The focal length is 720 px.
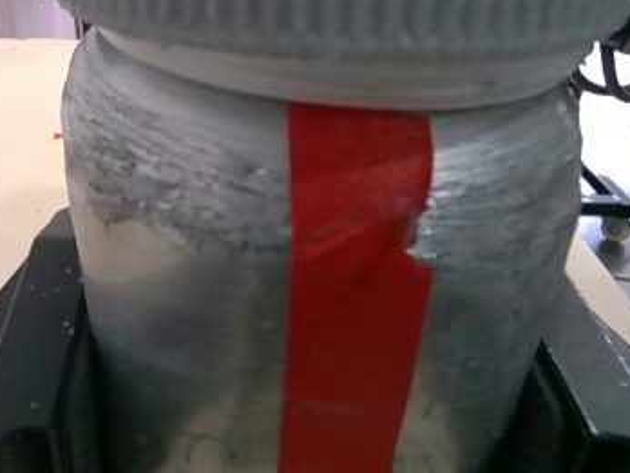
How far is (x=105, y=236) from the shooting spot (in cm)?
5.7

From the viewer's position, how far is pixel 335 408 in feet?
0.195

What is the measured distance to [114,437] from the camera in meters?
0.068

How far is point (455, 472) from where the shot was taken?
6.8 centimetres

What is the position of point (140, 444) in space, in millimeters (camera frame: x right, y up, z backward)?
(-16, -19, -65)

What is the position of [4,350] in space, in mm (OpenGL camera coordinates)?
(-27, -10, -61)

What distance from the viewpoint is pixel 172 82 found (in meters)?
0.053

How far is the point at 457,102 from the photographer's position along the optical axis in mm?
54

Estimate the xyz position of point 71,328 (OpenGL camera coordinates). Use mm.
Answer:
(-22, -8, -63)

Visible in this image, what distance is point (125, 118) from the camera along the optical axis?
0.178 ft

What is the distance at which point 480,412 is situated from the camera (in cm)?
6.4

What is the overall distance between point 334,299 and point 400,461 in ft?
0.057

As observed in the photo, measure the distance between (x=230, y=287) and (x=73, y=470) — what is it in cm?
2.3

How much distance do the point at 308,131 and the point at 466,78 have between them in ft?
0.040

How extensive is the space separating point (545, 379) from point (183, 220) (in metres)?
0.035

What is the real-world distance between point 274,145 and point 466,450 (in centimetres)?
3.3

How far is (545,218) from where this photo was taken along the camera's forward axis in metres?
0.060
